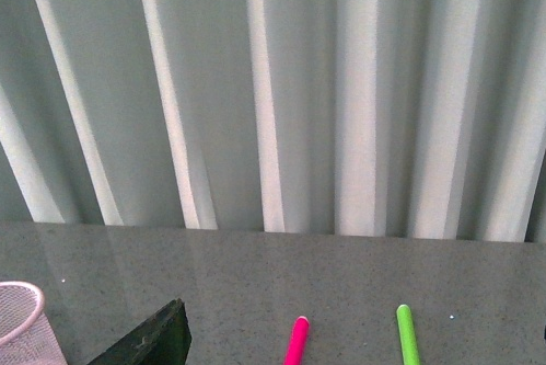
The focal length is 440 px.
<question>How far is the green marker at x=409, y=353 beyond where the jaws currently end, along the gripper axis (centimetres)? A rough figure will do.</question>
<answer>23 cm or so.</answer>
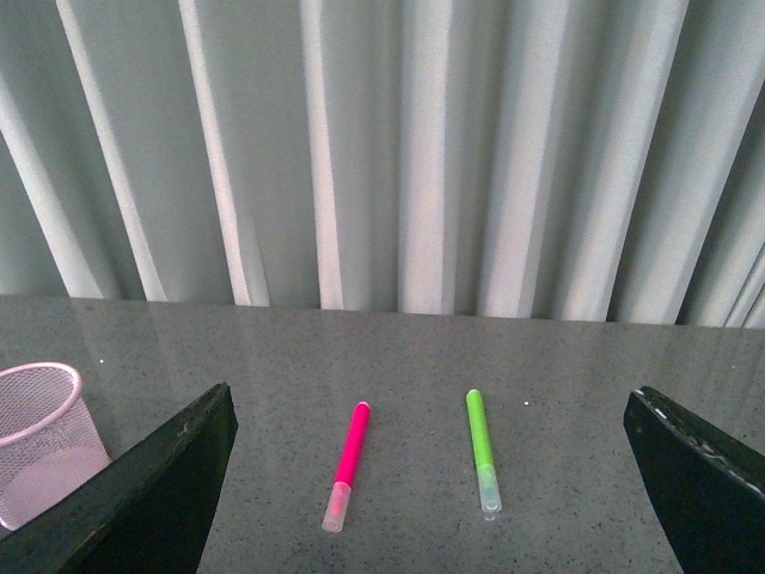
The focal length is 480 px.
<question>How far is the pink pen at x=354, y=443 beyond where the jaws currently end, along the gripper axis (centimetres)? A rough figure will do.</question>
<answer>23 cm or so.</answer>
